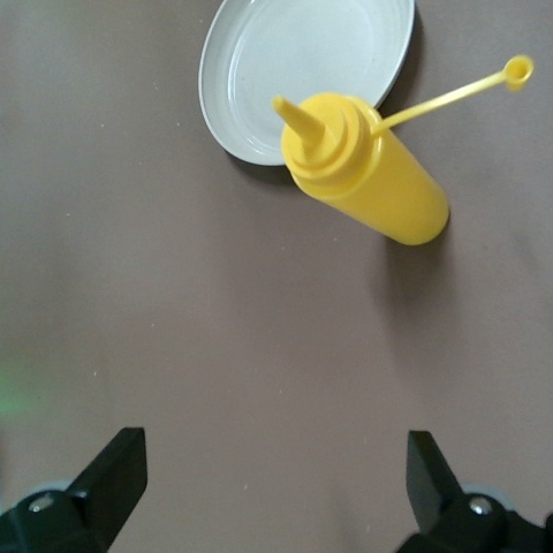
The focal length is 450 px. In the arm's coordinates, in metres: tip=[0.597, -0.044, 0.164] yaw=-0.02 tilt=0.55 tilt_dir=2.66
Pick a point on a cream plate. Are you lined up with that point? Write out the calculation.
Cream plate: pixel (308, 59)
Where the gripper would land: (406, 388)
Error right in the image ≈ -0.071 m
Error up in the image ≈ 0.266 m
Image right, in the arm's axes = (cos(yaw), sin(yaw)) = (cos(-0.02), sin(-0.02)) = (1.000, -0.020)
Image up, in the arm's axes = (-sin(yaw), cos(yaw)) = (0.020, 1.000)
Move = error right × image right + error up × image up = -0.071 × (1.000, -0.020) + 0.266 × (0.020, 1.000) = (-0.066, 0.267) m
Goal = tip + move = (0.597, -0.044) + (-0.066, 0.267) = (0.531, 0.223) m
Distance to move = √((-0.066)² + 0.267²) = 0.275 m
Lined up (within 0.02 m)? 0.275 ≥ 0.02, so no
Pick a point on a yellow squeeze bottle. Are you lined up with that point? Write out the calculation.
Yellow squeeze bottle: pixel (365, 174)
Where the gripper would land: (406, 388)
Error right in the image ≈ 0.024 m, ignoring height (the point only appears left of the landing spot because of the viewpoint)
Error up in the image ≈ 0.106 m
Image right, in the arm's axes = (cos(yaw), sin(yaw)) = (cos(-0.02), sin(-0.02)) = (1.000, -0.020)
Image up, in the arm's axes = (-sin(yaw), cos(yaw)) = (0.020, 1.000)
Move = error right × image right + error up × image up = 0.024 × (1.000, -0.020) + 0.106 × (0.020, 1.000) = (0.026, 0.106) m
Goal = tip + move = (0.597, -0.044) + (0.026, 0.106) = (0.623, 0.062) m
Distance to move = √(0.026² + 0.106²) = 0.109 m
Lined up (within 0.02 m)? 0.109 ≥ 0.02, so no
